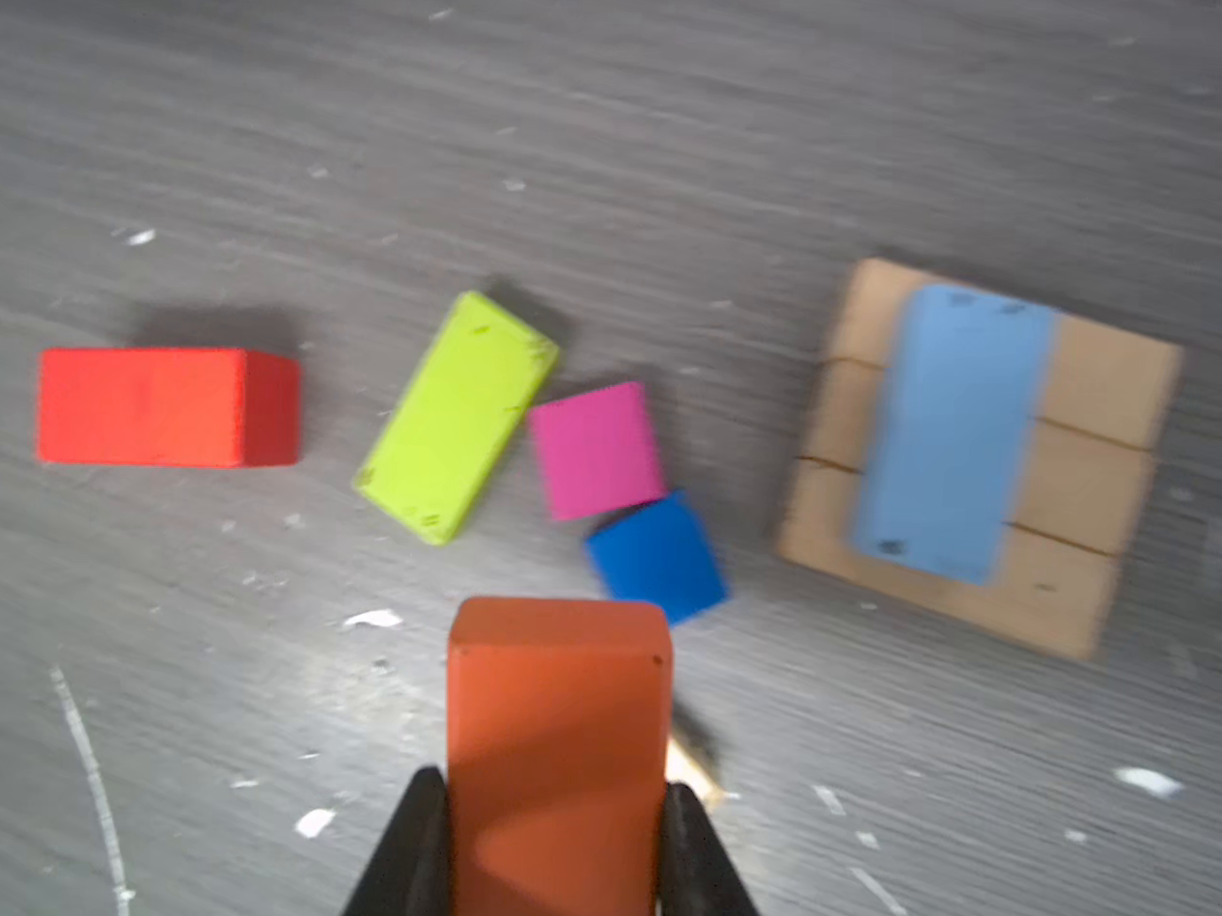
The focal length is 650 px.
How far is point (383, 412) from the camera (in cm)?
19.8
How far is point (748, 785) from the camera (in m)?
0.18
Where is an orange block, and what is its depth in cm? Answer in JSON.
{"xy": [559, 672], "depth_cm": 7.9}
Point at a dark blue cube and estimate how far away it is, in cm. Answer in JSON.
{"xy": [655, 560], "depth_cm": 16.7}
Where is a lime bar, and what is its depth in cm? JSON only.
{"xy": [488, 362], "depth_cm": 17.6}
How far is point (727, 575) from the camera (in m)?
0.18
